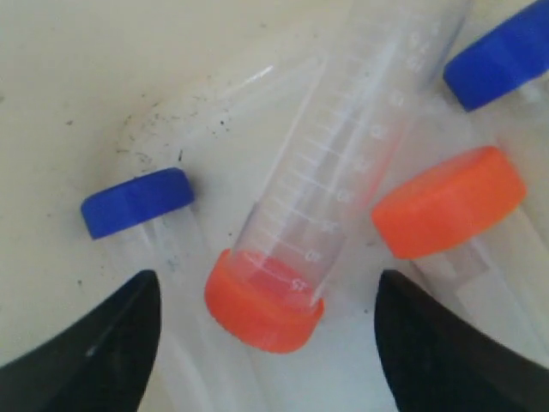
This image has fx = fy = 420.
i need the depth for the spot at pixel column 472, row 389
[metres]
about 0.069 m

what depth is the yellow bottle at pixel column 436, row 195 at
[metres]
I don't see the yellow bottle anywhere in the frame.

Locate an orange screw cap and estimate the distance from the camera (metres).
column 264, row 310, 0.111 m

